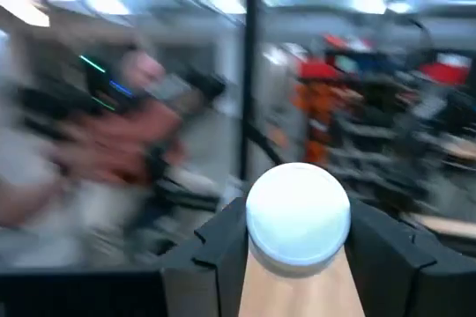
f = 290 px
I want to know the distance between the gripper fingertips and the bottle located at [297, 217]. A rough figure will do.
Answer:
2 centimeters
